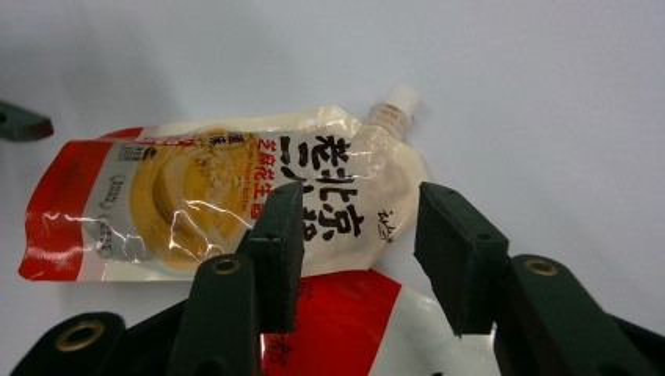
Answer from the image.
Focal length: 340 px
[INFO] nearer the camera, the surface at (527, 52) or the surface at (555, 137): surface at (555, 137)
[INFO] the surface at (504, 104) depth estimate (m): 0.19
[INFO] depth at the surface at (582, 154) (m): 0.17
[INFO] measured depth of the surface at (256, 295) (m): 0.06
